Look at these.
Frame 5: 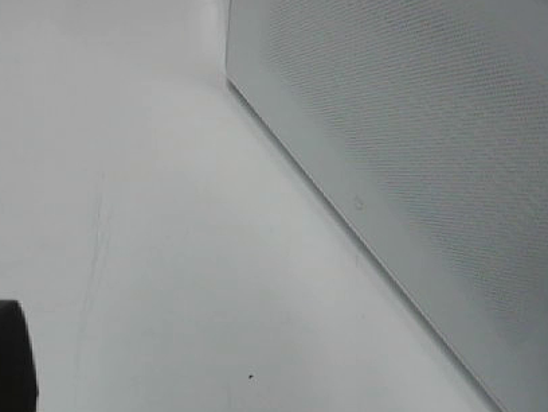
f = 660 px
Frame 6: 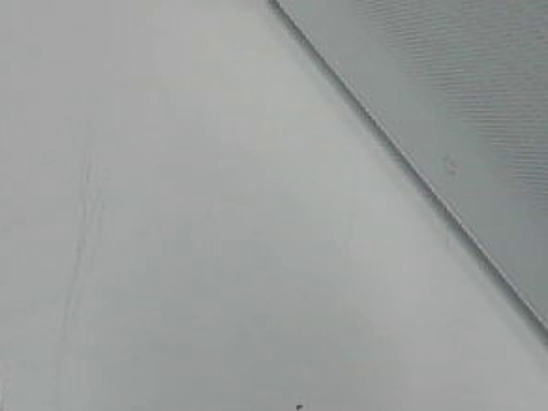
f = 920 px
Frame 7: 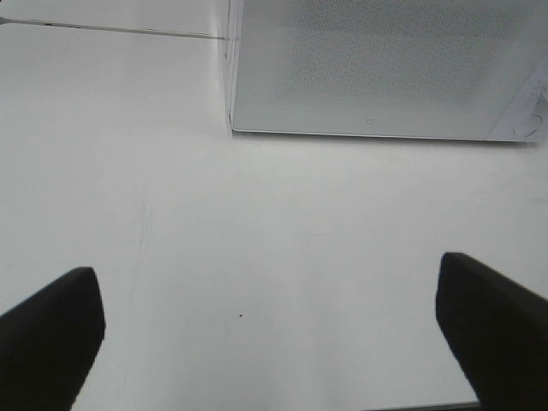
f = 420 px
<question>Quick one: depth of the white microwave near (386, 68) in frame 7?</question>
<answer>42.4 centimeters.</answer>
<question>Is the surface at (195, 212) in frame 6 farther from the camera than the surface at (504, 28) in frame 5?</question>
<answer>Yes.</answer>
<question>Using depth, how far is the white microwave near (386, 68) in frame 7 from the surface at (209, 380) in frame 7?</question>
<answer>32.5 centimeters.</answer>
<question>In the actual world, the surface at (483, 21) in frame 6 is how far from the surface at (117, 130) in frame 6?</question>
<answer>18.6 centimeters.</answer>
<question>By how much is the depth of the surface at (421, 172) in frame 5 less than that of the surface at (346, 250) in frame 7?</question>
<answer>6.6 centimeters.</answer>
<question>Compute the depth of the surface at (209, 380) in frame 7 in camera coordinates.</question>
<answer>31.2 centimeters.</answer>
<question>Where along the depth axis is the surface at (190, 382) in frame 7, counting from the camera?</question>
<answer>30.9 centimeters.</answer>
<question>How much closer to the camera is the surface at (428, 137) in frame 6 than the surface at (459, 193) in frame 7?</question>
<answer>6.4 centimeters.</answer>
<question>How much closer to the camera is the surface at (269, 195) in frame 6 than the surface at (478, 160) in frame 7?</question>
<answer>8.5 centimeters.</answer>
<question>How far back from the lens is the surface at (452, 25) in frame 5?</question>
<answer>27.1 centimeters.</answer>
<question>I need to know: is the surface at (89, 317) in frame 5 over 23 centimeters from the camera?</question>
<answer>Yes.</answer>
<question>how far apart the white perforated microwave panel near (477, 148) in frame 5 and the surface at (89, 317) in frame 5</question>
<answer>22.2 centimeters.</answer>
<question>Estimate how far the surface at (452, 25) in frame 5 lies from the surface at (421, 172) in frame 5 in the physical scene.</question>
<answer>8.1 centimeters.</answer>
